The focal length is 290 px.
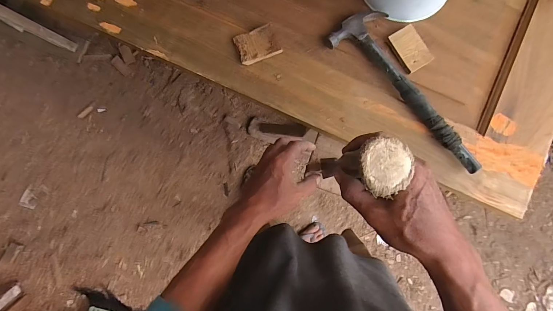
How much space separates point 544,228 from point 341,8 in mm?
1537

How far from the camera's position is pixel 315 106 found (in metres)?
0.520

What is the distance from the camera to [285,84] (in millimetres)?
521

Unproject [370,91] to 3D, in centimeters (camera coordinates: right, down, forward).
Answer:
(16.9, -11.6, 52.5)

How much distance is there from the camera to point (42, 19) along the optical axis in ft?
4.114

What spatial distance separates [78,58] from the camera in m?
1.320

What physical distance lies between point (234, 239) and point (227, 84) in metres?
0.281

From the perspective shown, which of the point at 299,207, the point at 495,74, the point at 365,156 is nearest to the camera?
the point at 365,156

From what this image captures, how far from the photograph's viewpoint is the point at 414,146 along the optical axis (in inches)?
20.63

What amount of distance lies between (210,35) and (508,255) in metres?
1.533

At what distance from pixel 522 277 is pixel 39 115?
227.3 centimetres

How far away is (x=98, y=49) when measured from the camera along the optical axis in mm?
1326

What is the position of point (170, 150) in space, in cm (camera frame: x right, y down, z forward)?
(-47.5, -2.2, 130.7)

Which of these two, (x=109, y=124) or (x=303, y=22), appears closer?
(x=303, y=22)

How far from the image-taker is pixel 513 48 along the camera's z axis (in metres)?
0.530

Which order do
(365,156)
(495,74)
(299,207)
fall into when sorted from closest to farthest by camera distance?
(365,156) → (495,74) → (299,207)

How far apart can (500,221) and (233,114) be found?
1265mm

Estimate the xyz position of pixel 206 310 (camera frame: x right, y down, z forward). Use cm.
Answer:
(-8.2, 18.2, 34.2)

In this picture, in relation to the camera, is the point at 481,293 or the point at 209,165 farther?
the point at 209,165

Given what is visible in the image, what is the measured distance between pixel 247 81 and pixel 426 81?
12.81 inches

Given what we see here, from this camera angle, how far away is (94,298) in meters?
1.184

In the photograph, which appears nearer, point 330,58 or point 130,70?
point 330,58

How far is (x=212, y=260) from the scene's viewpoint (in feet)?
1.176
